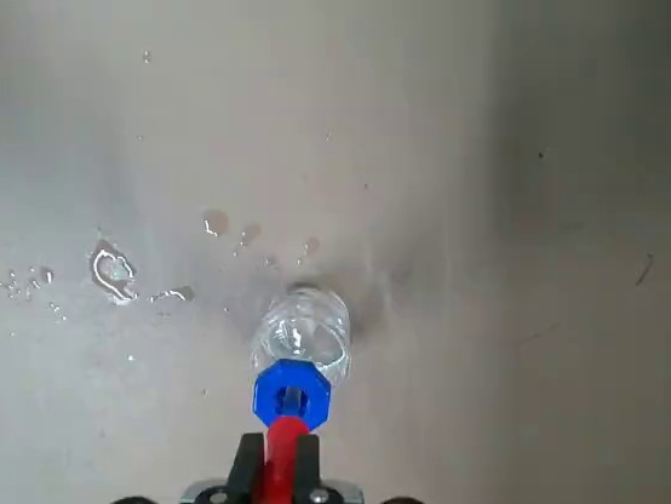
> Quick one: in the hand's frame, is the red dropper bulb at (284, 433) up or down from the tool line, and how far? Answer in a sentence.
In the gripper's frame, the red dropper bulb at (284, 433) sits relative to its pointing line, up or down, at 0.7 cm up.
